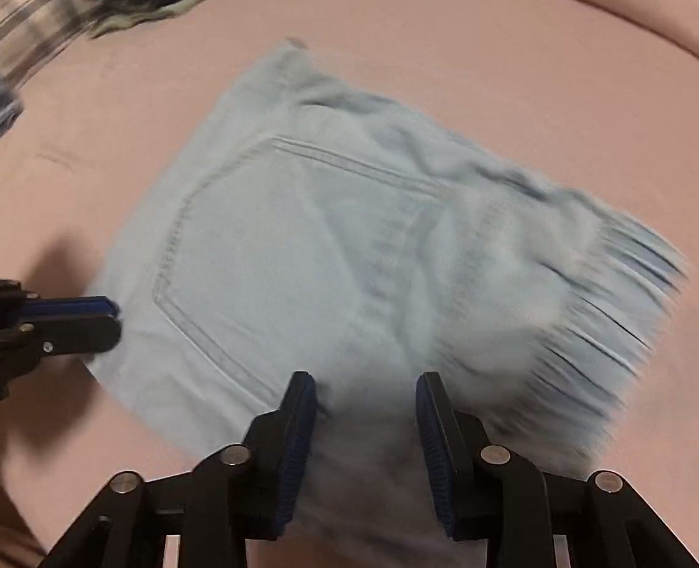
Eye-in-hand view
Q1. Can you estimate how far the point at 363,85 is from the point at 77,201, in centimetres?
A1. 22.1cm

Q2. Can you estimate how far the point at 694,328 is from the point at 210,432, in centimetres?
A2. 22.6cm

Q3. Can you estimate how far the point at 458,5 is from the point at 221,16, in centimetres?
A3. 26.7cm

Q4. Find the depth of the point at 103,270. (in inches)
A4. 7.3in

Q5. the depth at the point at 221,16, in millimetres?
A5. 351mm

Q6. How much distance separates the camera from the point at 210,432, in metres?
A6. 0.137m

